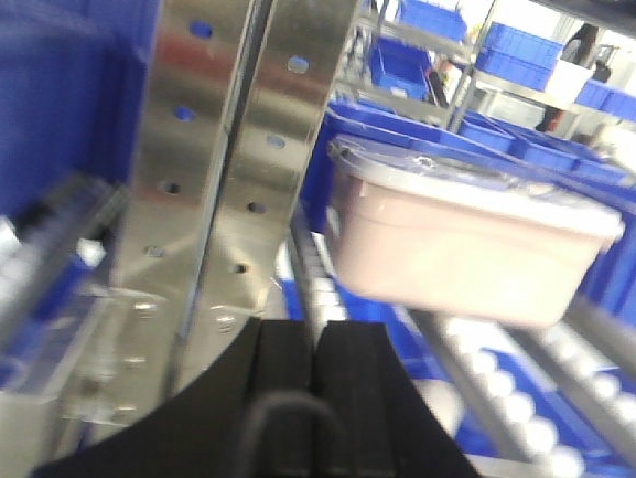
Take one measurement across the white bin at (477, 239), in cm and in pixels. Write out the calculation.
Real size ≈ 27.8 cm
Edge pixels: (331, 209), (591, 264)
Apparent size = √((591 − 331)² + (264 − 209)²) = 266 px
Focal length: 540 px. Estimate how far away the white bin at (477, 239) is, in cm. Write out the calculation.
Distance = focal length × real size ÷ apparent size = 540 × 27.8 ÷ 266 = 56.4 cm
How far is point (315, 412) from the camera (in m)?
0.083
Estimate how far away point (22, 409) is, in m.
0.270
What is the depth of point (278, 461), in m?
0.073
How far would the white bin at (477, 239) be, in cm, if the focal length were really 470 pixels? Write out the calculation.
Distance = focal length × real size ÷ apparent size = 470 × 27.8 ÷ 266 = 49.1 cm
